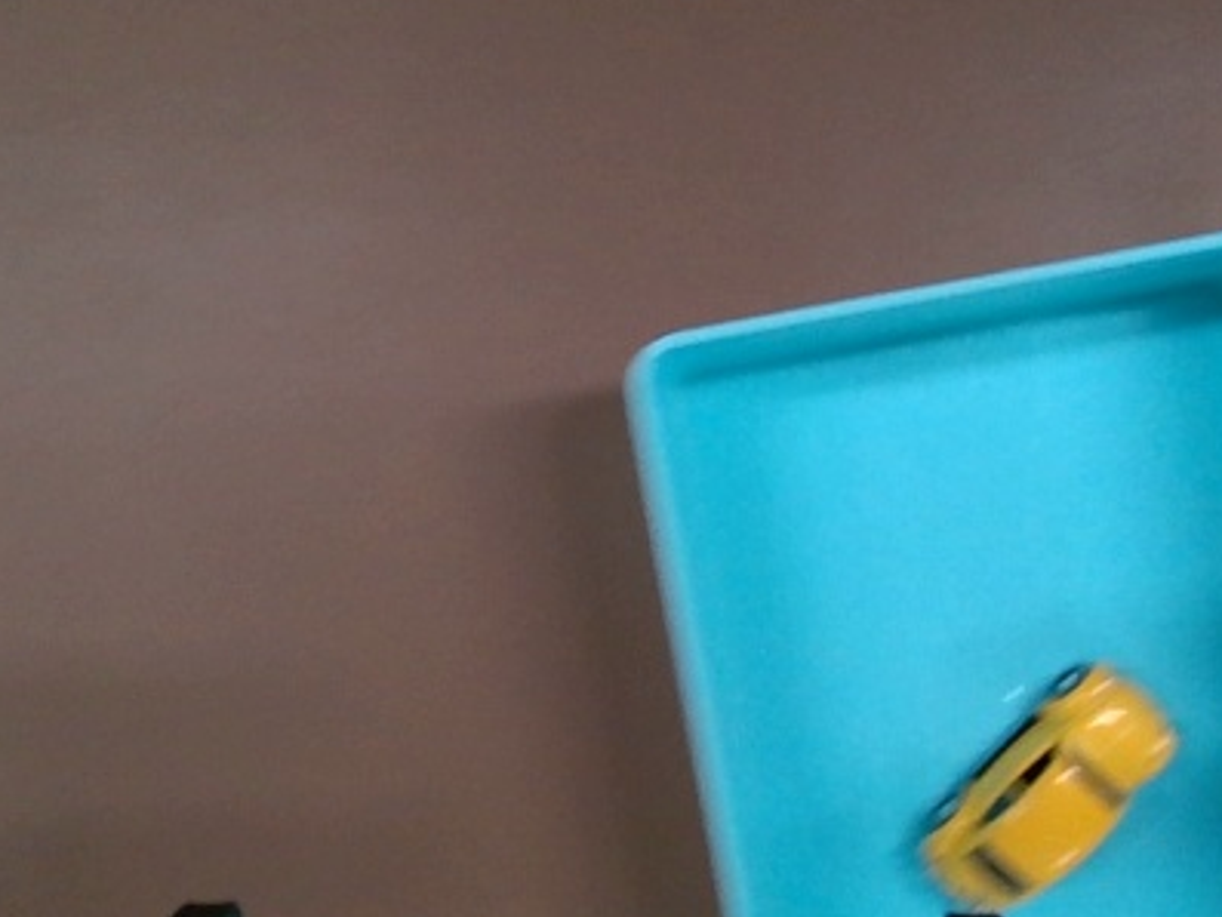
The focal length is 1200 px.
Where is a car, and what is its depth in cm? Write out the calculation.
Pixel: (1038, 807)
Edges: (956, 895), (1144, 692)
Size in the image = √((1144 - 956)² + (895 - 692)²) = 277 px
Real size ≈ 10.4 cm
Depth = focal length × real size / size in the image = 1200 × 10.4 / 277 = 45.1 cm
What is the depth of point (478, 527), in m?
0.470
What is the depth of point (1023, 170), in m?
0.459
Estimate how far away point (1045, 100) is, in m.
0.457
